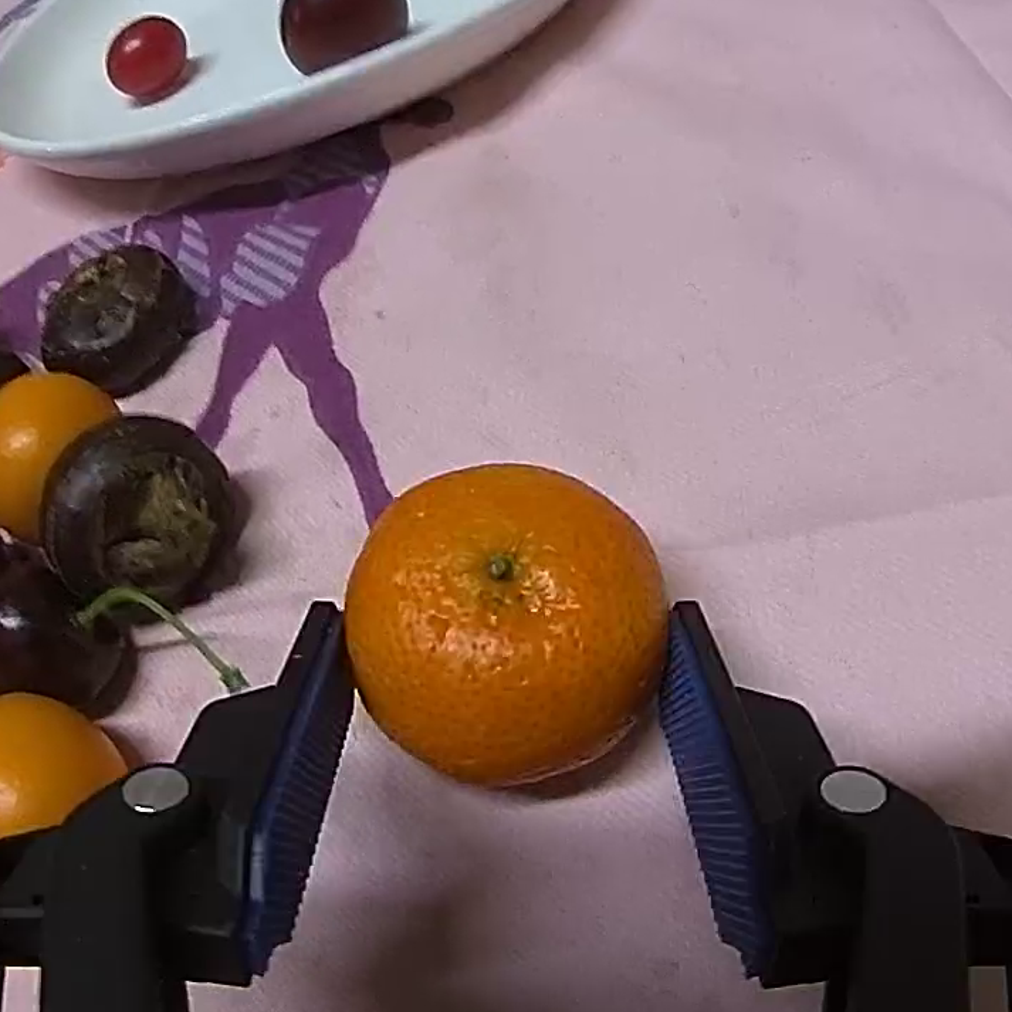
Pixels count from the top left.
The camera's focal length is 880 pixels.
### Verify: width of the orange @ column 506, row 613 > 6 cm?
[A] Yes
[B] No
[B] No

